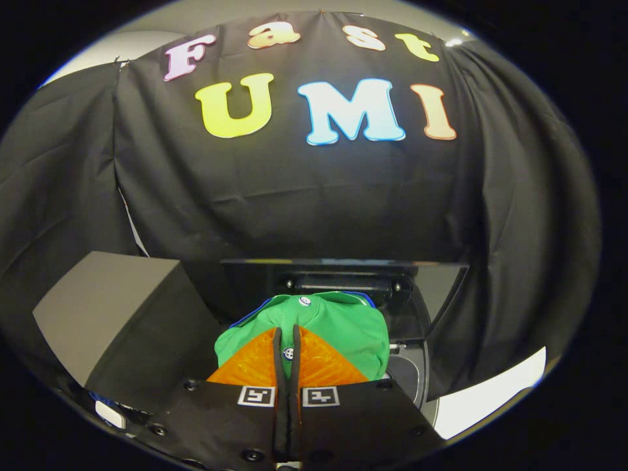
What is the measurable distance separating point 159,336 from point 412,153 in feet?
3.15

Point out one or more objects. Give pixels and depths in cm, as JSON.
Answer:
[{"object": "washing machine lid", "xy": [430, 295], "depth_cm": 30.2}, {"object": "grey box", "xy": [118, 314], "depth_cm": 19.0}]

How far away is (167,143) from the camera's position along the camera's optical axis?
67.3cm

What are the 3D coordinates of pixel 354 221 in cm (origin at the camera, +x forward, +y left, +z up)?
(84.0, -16.3, 6.5)

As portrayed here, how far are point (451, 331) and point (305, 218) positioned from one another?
929 mm

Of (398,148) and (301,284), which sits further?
(398,148)

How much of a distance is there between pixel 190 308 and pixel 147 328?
0.12 metres

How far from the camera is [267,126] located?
0.70 m

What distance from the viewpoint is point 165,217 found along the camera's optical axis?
0.81 metres

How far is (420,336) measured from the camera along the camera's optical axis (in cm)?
34.9

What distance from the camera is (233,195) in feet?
2.67

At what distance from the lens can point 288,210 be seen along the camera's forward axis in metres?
0.83

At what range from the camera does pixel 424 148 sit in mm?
700

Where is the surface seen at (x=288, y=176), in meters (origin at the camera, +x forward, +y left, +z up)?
(0.780, 0.091, 0.258)

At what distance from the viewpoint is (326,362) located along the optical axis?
0.304 feet

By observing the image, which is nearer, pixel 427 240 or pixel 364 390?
pixel 364 390

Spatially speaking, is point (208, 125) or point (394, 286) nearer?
point (394, 286)

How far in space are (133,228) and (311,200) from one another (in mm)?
872
